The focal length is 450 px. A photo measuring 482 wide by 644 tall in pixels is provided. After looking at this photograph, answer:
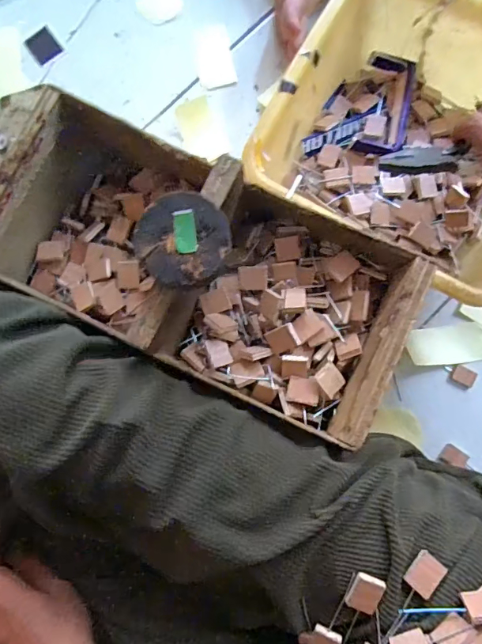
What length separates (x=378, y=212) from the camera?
481 mm

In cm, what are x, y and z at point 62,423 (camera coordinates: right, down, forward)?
(-11.5, 6.5, 29.0)

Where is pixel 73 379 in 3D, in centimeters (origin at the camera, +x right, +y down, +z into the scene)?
(-10.9, 3.8, 29.7)

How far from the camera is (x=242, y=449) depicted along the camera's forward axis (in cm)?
31.3

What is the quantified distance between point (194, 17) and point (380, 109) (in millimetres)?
261

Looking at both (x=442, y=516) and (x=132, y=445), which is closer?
(x=132, y=445)

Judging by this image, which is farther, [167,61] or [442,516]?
[167,61]

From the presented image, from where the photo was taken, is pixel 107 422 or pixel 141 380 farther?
pixel 141 380

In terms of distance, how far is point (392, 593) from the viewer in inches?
12.04

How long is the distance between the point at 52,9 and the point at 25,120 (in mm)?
306

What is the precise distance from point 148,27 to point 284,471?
55.1 cm

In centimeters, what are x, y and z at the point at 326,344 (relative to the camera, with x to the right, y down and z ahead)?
(7.0, 1.8, 37.0)

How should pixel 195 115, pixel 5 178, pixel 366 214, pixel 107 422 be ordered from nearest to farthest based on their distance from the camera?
pixel 107 422 < pixel 5 178 < pixel 366 214 < pixel 195 115

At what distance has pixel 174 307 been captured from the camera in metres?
0.391

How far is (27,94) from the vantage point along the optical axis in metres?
0.369

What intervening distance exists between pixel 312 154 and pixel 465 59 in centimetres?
17.8

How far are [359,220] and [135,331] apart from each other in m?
0.280

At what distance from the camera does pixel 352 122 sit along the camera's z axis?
1.616 ft

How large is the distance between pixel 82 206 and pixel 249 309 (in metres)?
0.204

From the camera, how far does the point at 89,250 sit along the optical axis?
16.75 inches

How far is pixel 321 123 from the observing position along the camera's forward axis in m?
0.499

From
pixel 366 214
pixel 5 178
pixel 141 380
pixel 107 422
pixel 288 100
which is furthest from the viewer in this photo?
pixel 366 214

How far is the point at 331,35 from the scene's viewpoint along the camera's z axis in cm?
43.4
